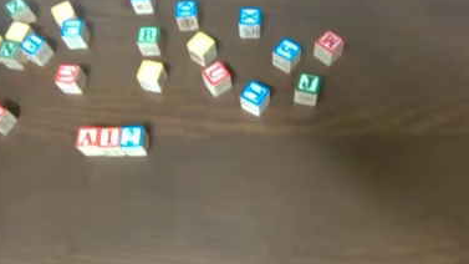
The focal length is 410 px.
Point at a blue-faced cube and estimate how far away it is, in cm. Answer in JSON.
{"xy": [185, 10], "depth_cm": 59.7}
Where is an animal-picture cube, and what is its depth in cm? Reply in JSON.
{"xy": [330, 45], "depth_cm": 55.8}
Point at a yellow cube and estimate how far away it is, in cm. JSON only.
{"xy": [203, 50], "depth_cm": 57.2}
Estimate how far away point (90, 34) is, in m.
0.636
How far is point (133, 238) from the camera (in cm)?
51.5
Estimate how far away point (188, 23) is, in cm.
60.6
